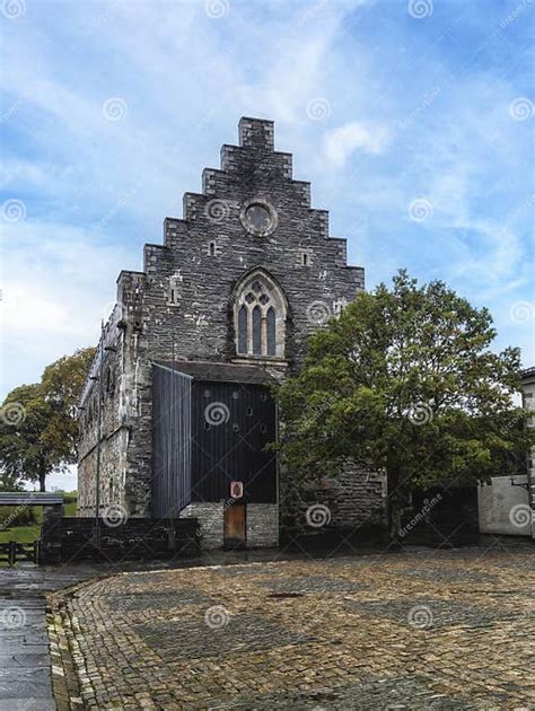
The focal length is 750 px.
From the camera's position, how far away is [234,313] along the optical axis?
2933 cm

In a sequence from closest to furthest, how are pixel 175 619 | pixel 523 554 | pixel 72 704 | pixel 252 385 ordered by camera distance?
pixel 72 704 < pixel 175 619 < pixel 523 554 < pixel 252 385

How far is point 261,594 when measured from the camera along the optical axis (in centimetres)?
1396

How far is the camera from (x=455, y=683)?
707 centimetres

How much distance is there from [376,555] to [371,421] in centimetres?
398

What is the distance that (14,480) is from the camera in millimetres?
53500

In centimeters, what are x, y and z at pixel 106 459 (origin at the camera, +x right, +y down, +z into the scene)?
(-678, 440, 3166)

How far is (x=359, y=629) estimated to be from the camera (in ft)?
32.4

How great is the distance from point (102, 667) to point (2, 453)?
157 ft

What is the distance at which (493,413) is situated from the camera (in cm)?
2283

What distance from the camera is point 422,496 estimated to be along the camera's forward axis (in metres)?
32.2

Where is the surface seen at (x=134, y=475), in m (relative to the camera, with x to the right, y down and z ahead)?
(-4.73, 4.29, 26.81)

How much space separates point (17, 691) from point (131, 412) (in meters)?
20.2

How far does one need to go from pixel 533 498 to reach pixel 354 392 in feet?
24.6

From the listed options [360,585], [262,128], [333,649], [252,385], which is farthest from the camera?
[262,128]

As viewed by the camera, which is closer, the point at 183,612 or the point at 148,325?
the point at 183,612

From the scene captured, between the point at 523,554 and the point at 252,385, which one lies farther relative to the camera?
the point at 252,385

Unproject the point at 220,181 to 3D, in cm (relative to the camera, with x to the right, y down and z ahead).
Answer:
(-188, -699, 3011)

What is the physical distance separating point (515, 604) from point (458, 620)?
1882 mm

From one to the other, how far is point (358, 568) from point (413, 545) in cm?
726

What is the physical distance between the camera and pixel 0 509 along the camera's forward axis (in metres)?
41.4

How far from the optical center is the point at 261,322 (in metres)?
30.2

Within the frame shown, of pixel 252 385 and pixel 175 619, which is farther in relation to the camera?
pixel 252 385
